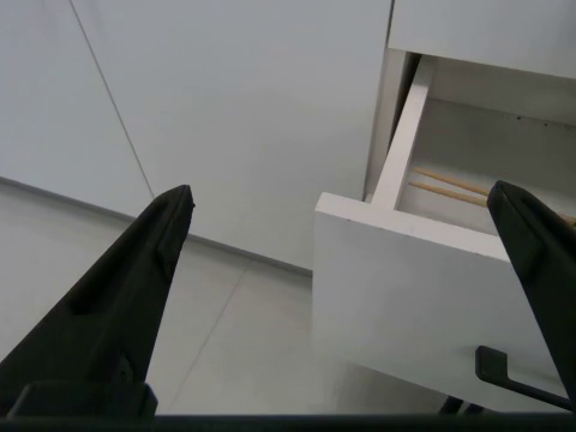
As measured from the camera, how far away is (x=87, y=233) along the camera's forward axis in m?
0.872

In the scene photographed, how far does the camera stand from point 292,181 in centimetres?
55.6

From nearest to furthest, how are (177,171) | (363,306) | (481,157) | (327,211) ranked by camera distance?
(327,211) < (363,306) < (481,157) < (177,171)

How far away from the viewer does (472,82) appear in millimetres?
559

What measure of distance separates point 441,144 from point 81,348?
1.746ft

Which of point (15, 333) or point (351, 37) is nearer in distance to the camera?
point (351, 37)

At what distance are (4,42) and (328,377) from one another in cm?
69.8

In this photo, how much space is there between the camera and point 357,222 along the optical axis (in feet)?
0.781

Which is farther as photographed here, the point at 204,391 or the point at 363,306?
the point at 204,391

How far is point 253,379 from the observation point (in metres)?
0.656

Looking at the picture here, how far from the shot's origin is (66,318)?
0.080 meters

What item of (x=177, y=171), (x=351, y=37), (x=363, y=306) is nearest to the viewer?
(x=363, y=306)

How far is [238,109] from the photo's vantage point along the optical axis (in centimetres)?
50.1

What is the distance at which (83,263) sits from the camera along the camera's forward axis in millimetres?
830

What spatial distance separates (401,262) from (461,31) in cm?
23.6

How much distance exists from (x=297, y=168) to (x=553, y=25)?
0.321 m

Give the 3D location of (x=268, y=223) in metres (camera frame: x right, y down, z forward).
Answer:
(-0.033, 0.013, 0.641)

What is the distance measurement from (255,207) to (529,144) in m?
0.413

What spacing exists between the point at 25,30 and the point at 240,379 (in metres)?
0.599

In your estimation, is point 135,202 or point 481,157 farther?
point 135,202

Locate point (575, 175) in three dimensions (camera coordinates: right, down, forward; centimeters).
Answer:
(37.5, -5.3, 48.3)

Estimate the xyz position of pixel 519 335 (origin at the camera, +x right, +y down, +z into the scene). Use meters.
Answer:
(0.160, 0.083, 0.259)

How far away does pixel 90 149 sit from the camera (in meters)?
0.675
